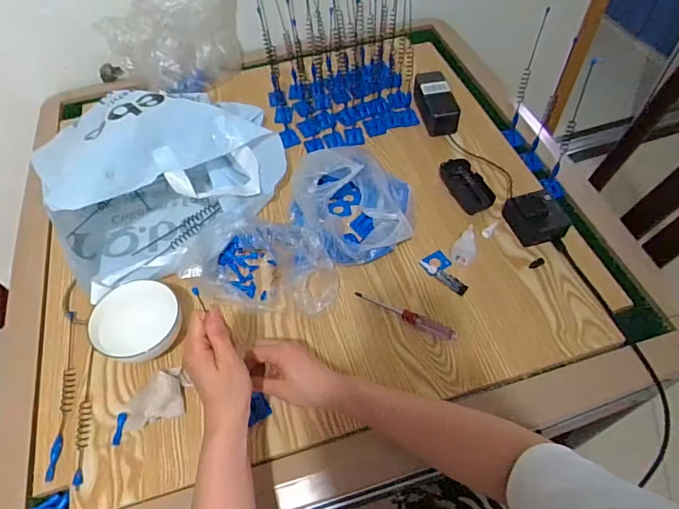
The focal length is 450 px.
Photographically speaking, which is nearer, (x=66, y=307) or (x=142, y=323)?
(x=142, y=323)

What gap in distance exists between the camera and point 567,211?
670mm

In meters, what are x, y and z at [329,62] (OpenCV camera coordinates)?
(-0.020, -0.380, 0.912)

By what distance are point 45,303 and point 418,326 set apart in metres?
0.548

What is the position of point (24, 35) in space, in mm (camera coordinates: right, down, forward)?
(-759, -526, 1121)

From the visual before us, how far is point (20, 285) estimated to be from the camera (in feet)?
2.304

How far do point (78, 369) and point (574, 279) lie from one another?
69.8 centimetres

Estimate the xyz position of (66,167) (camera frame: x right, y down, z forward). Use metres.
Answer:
(-0.375, -0.120, 0.632)

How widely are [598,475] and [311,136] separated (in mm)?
690

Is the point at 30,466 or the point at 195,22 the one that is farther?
the point at 195,22

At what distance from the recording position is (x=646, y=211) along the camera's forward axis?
2.986ft

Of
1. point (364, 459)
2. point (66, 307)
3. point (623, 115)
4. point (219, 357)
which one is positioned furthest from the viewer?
point (623, 115)

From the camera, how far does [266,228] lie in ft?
2.214

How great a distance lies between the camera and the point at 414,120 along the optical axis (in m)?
0.863

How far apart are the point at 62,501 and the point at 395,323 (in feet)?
1.495

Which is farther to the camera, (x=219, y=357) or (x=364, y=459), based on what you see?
(x=364, y=459)

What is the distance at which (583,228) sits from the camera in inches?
26.46

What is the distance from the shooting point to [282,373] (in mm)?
497

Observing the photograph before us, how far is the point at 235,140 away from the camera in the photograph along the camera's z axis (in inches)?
27.96

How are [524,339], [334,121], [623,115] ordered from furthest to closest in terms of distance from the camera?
[623,115] > [334,121] > [524,339]

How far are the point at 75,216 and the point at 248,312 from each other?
340 millimetres

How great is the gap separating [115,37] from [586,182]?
103.1cm

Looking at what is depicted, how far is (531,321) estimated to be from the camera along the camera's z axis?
0.624m
